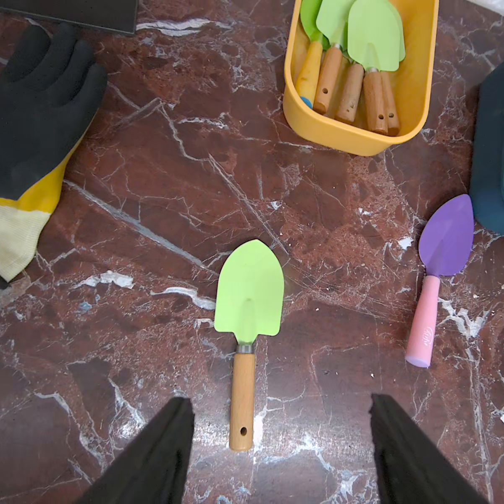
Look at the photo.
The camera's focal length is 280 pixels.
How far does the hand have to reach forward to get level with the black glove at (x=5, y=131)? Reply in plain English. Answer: The along-axis distance from the fingertips to the black glove at (x=5, y=131) works out to 207 millimeters.
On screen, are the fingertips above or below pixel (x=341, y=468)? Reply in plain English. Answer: In the photo, the fingertips are above pixel (x=341, y=468).
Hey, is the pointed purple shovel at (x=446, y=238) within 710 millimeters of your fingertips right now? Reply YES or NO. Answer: YES
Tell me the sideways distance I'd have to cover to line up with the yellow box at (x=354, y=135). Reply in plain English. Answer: The side offset from the fingertips to the yellow box at (x=354, y=135) works out to 78 millimeters right.
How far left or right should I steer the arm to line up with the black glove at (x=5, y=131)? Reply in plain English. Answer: Measured left/right from the fingertips, the black glove at (x=5, y=131) sits 245 millimeters left.
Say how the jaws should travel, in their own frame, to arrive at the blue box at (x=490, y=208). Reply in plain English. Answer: Measured from the fingertips in the gripper's own frame, the blue box at (x=490, y=208) lies 260 millimeters right, 26 millimeters down and 270 millimeters forward.
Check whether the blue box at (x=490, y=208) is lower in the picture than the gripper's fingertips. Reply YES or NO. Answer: NO.
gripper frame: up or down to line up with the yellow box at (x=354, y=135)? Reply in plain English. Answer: In the gripper's frame, pointing straight at the yellow box at (x=354, y=135) requires the gripper to move up.
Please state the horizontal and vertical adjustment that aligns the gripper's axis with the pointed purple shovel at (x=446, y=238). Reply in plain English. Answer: To line the gripper up with the pointed purple shovel at (x=446, y=238) in its own frame, it should move 217 millimeters right and 64 millimeters down.
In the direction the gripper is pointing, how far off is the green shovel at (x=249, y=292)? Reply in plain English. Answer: The axial distance from the jaws to the green shovel at (x=249, y=292) is 195 millimeters.
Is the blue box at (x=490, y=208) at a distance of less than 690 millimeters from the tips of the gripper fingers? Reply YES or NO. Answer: YES
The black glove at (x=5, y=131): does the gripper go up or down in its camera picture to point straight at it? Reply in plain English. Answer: For the fingers to point right at the black glove at (x=5, y=131), the wrist-cam view says move up.
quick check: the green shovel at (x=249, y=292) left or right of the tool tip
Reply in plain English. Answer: Relative to my fingers, the green shovel at (x=249, y=292) is on my left.
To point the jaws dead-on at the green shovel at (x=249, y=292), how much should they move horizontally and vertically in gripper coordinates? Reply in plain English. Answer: The in-plane displacement from the gripper axis to the green shovel at (x=249, y=292) amounts to 34 millimeters left and 91 millimeters down.
